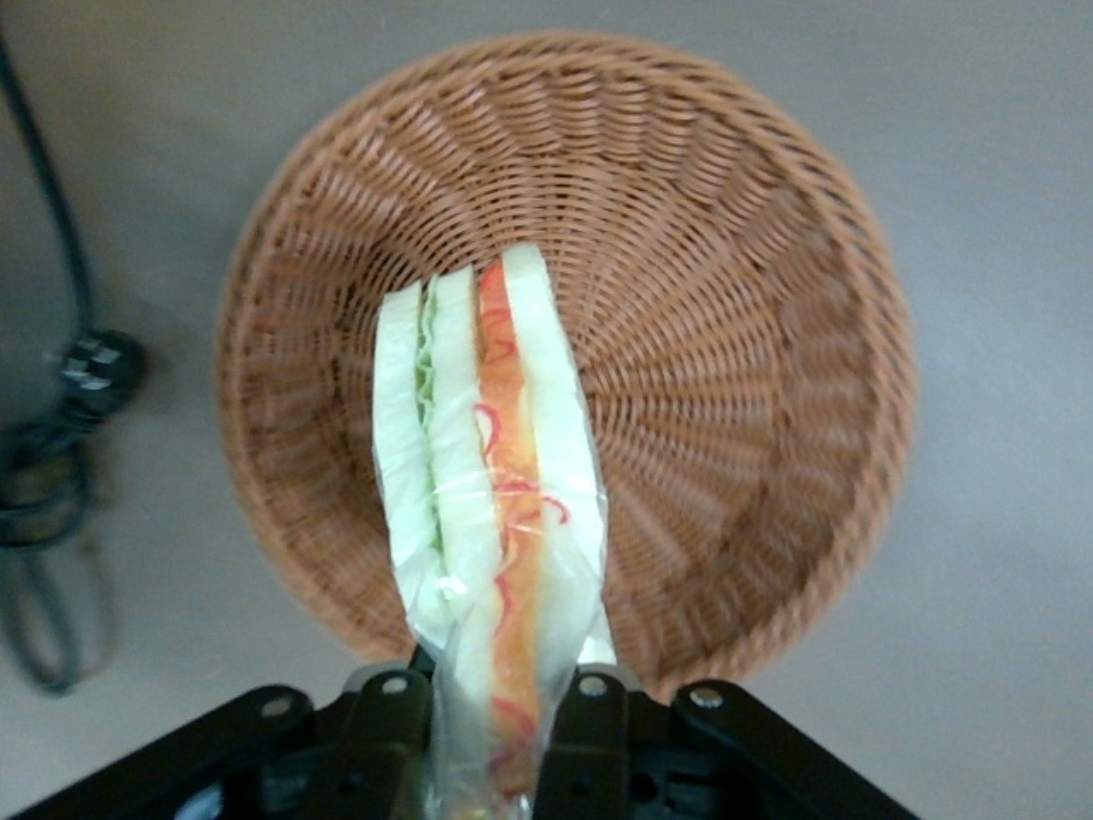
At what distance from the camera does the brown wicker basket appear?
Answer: 29.7 cm
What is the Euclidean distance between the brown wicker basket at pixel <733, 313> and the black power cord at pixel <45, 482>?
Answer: 37.8 cm
